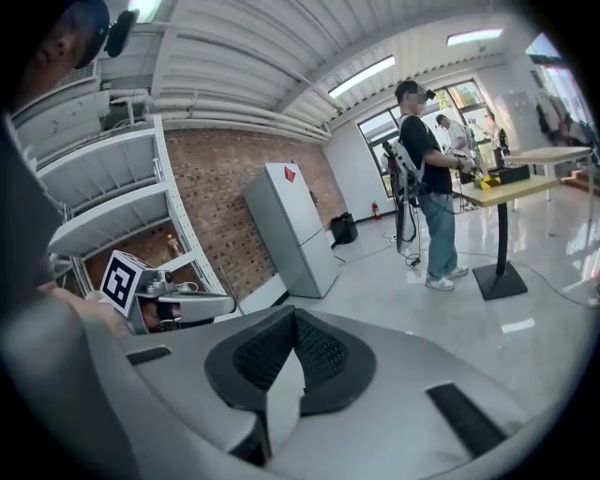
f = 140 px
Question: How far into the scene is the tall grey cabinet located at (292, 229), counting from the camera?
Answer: 132 cm

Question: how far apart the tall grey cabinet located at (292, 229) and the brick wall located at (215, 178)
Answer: 107 cm

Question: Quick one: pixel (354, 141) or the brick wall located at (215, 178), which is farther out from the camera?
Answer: pixel (354, 141)

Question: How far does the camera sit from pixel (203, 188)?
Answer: 132 cm

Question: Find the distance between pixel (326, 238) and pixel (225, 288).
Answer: 126 cm

